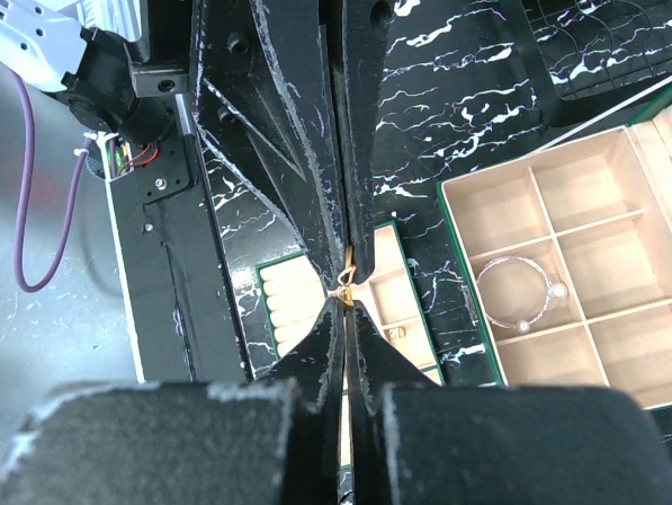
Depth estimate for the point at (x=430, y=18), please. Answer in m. 0.500
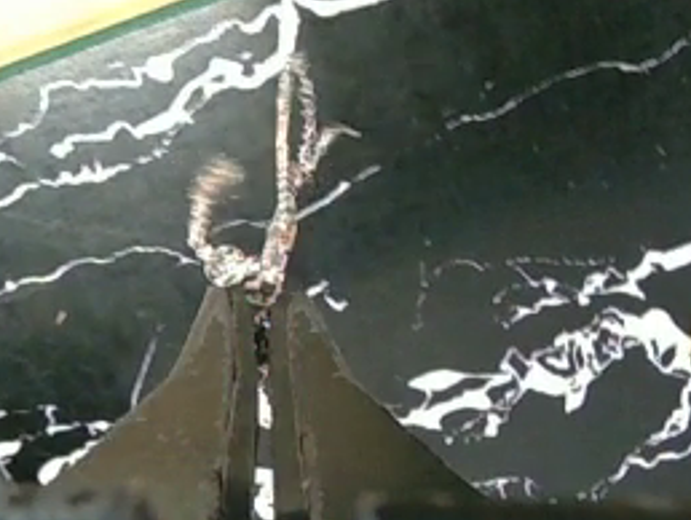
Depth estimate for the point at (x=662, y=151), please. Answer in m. 0.300
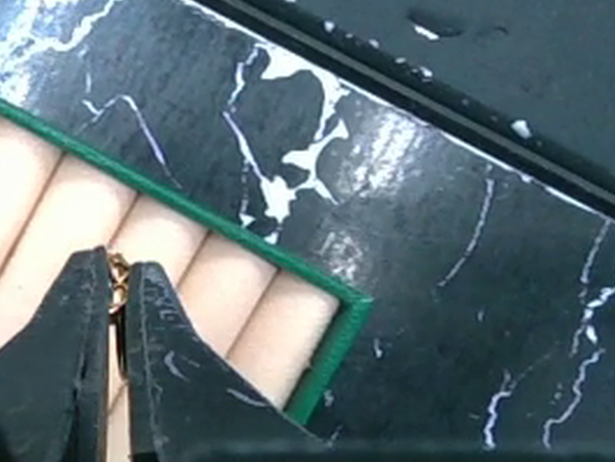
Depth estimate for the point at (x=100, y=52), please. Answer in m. 0.193
